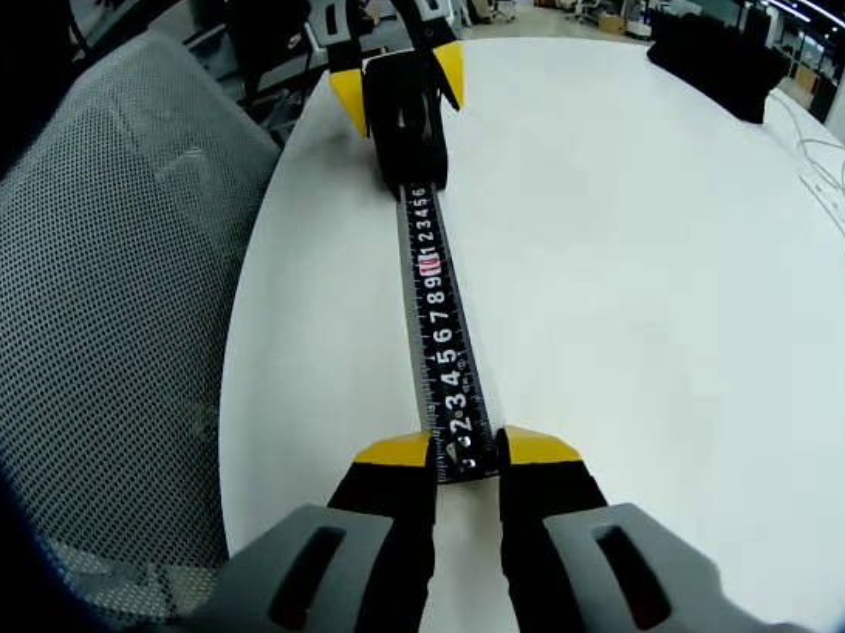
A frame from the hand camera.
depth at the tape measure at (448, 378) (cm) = 13.4
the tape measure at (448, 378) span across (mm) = 24
